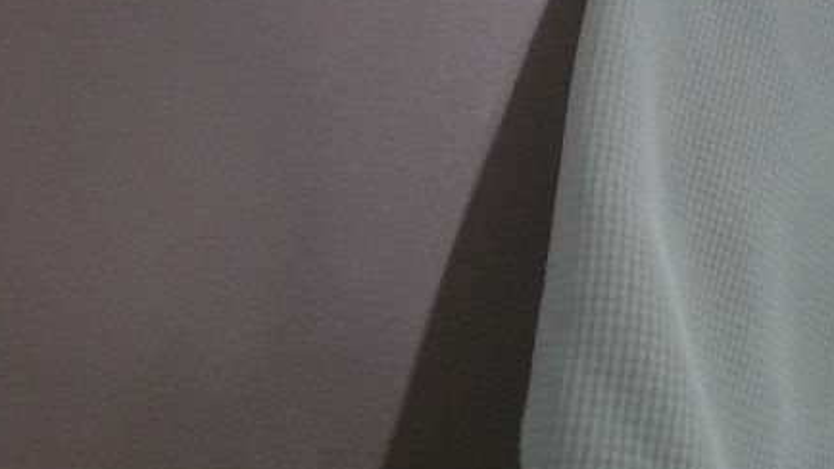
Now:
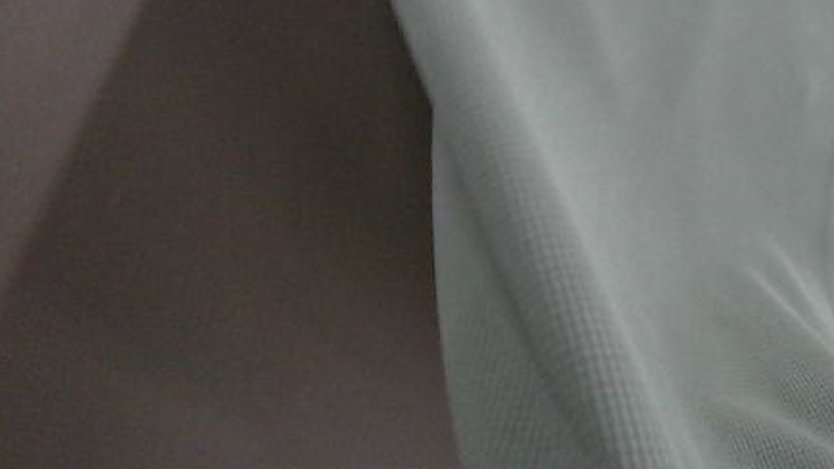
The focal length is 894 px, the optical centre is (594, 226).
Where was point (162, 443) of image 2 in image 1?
out of view
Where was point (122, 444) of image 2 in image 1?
out of view
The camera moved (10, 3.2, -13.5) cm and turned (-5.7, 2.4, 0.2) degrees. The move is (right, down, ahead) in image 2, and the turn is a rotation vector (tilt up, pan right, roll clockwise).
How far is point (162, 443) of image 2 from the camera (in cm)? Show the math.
In image 1: out of view, so can't triangulate
Depth by eye ≈ 29.3 cm
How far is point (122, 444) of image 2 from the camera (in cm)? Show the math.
In image 1: out of view, so can't triangulate
Depth by eye ≈ 28.6 cm
